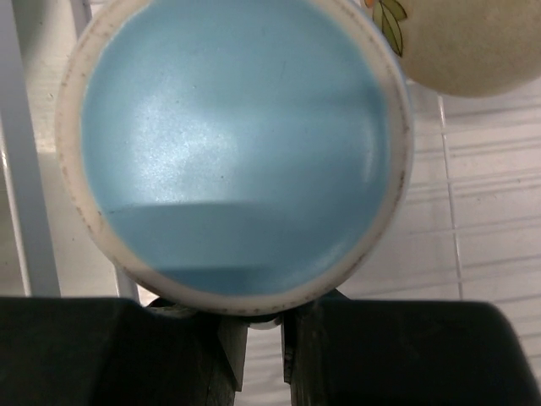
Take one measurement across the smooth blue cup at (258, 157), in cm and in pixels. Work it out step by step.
True span ≈ 7.7 cm
Edges: (58, 157), (411, 157)
Span in the image = 411 − 58 = 353 px
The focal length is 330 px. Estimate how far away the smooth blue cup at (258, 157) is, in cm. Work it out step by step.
Distance = focal length × true span ÷ span in the image = 330 × 7.7 ÷ 353 = 7.2 cm
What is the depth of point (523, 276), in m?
0.223
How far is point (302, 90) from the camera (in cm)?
7.2
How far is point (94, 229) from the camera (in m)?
0.072
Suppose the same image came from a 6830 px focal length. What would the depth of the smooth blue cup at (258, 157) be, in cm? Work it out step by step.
Distance = focal length × true span ÷ span in the image = 6830 × 7.7 ÷ 353 = 149.0 cm
